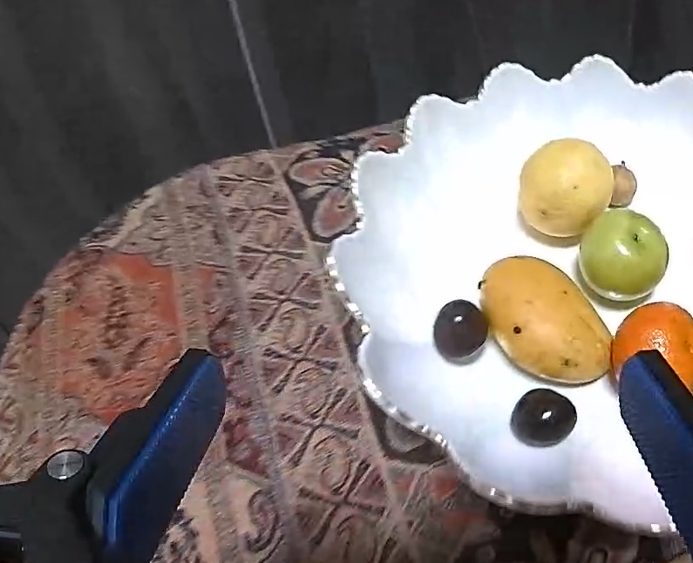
(1) Camera distance of the spot at pixel <158, 252>, in millimetres? A rough figure will do. Tell me briefly.
Solution: Roughly 357 mm from the viewpoint.
(2) Need depth of the spot at pixel <139, 445> from the camera. (Unit: millimetres) A rough figure will do. Answer in a sentence.
Solution: The spot at pixel <139, 445> sits about 83 mm away.
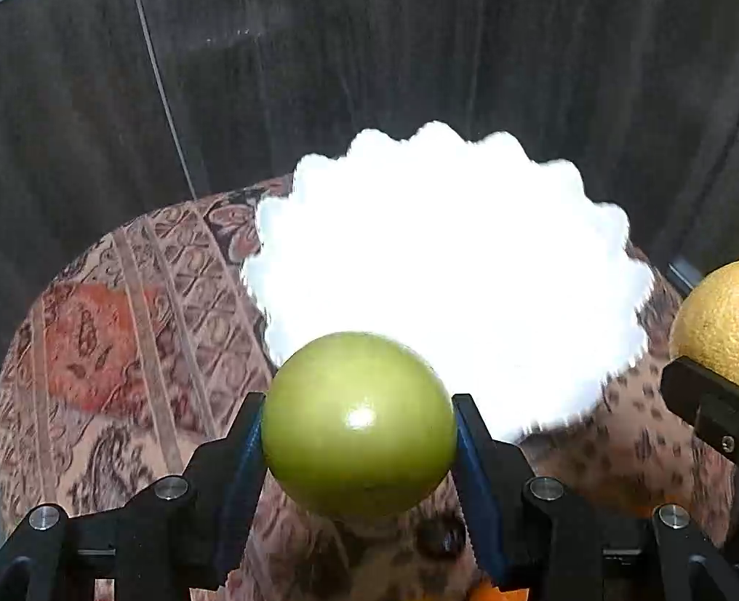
(3) Camera distance of the spot at pixel <343, 349>, in millimetres? A rough figure will do. Tell me briefly.
Solution: Roughly 100 mm from the viewpoint.
(4) Need depth of the spot at pixel <157, 425> from the camera. (Unit: millimetres) A rough figure will do. Answer in a sentence.
Solution: The spot at pixel <157, 425> sits about 277 mm away.
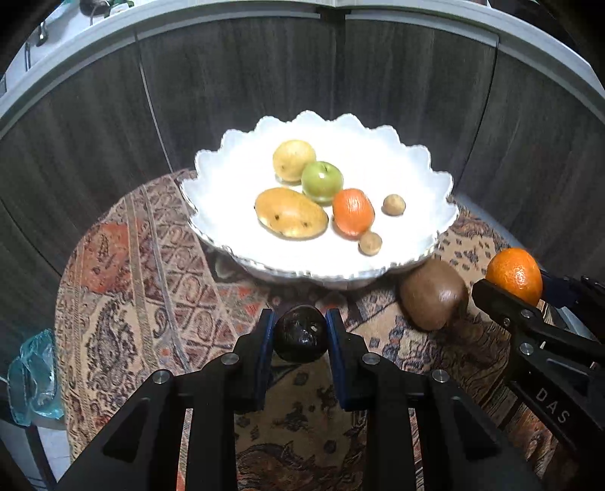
(5) Camera distance of the spot at pixel <402, 398>, in millimetres? A rough figure will do. Tell me briefly.
Solution: Roughly 55 mm from the viewpoint.
(6) Need depth of the spot at pixel <175, 190> from the camera. (Unit: millimetres) A rough figure will do. Answer in a sentence.
Solution: The spot at pixel <175, 190> sits about 303 mm away.
